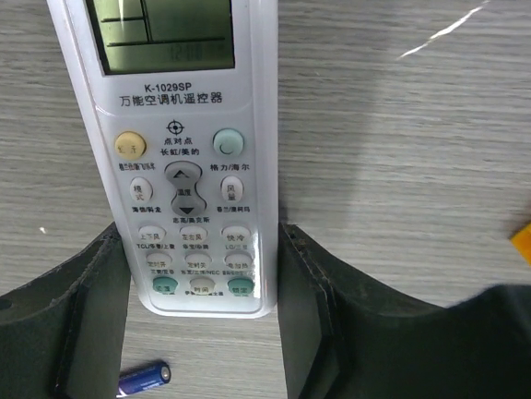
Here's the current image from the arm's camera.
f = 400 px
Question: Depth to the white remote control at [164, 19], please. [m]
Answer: 0.084m

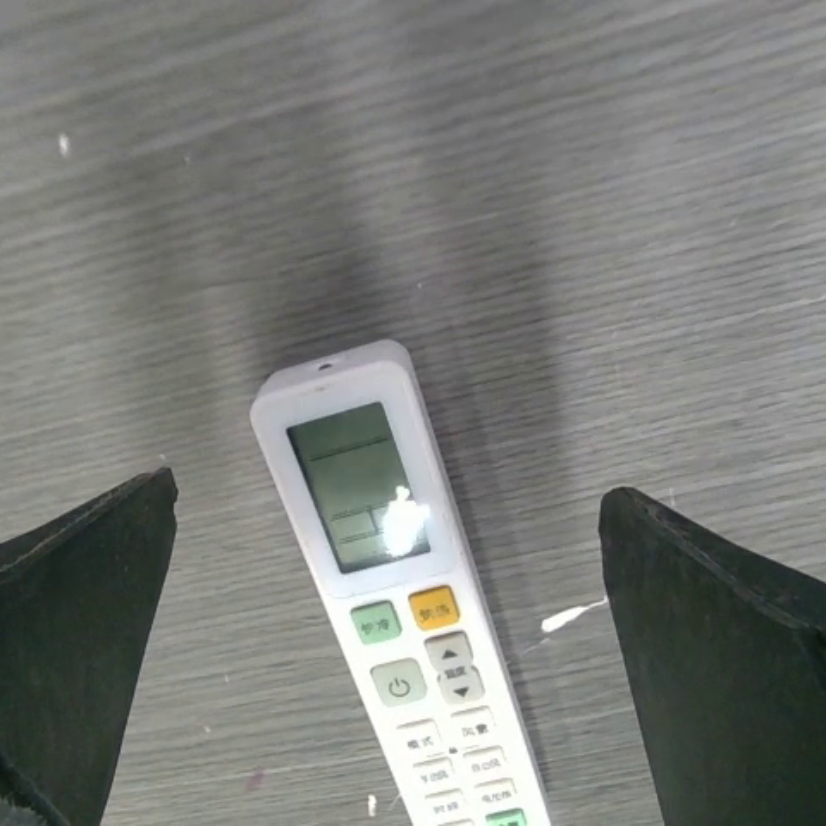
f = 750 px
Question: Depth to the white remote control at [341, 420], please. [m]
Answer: 0.159m

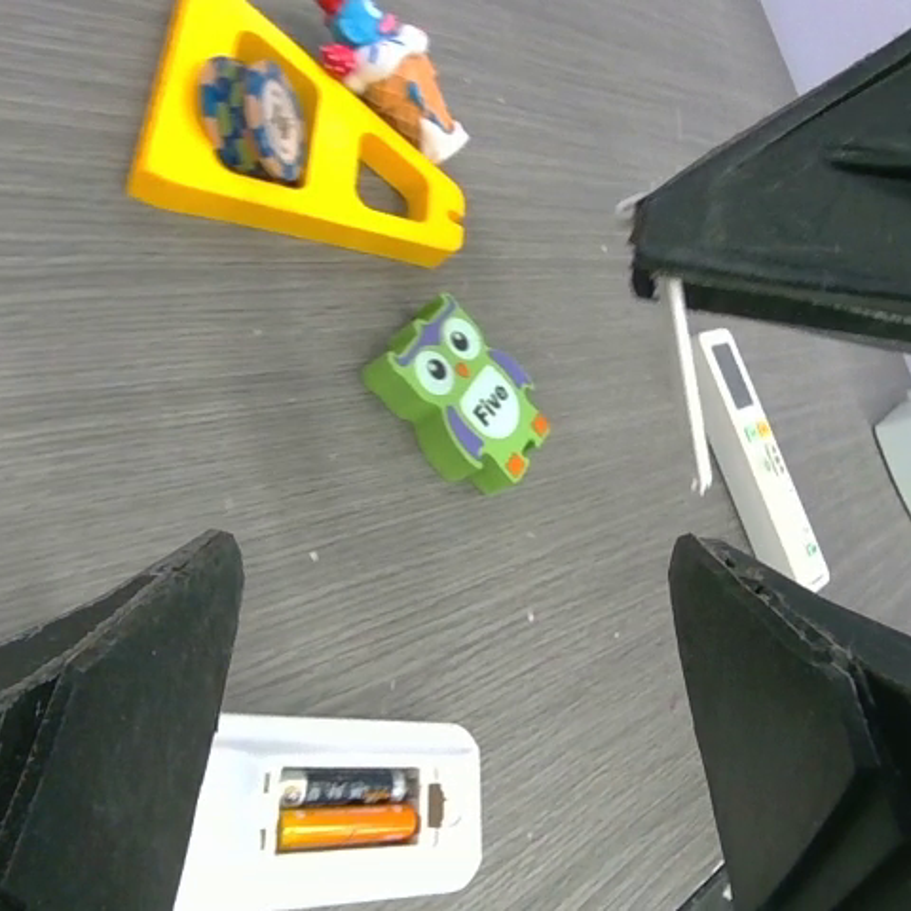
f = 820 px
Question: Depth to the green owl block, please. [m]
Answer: 0.304m

